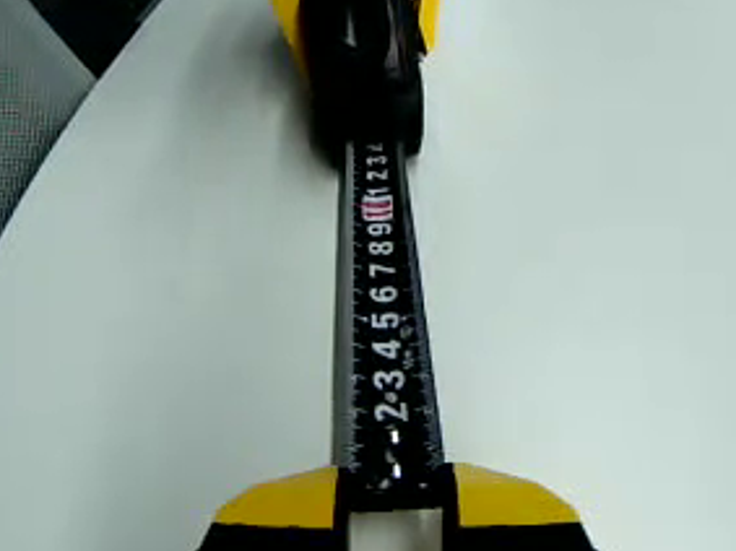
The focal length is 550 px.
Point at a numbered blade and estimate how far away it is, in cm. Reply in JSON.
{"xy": [388, 406], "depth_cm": 13.7}
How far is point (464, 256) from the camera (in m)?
0.19
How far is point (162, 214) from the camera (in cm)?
22.8
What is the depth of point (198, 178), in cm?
24.5
